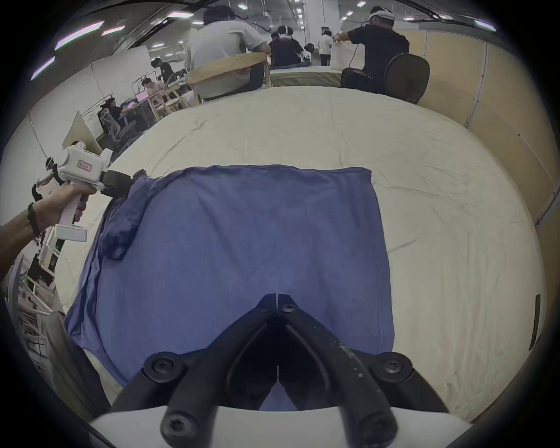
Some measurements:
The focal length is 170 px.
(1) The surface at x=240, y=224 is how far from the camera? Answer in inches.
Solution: Approximately 7.9 inches.
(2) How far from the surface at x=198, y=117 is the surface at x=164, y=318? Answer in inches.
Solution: ~26.9 inches
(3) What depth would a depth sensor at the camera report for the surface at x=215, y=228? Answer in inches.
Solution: The camera is 7.9 inches from the surface at x=215, y=228.
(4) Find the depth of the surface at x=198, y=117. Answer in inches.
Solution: Close to 20.4 inches.
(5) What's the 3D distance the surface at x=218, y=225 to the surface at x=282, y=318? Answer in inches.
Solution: Best guess: 6.1 inches.
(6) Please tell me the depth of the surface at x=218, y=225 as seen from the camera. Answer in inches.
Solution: 8.0 inches, roughly.
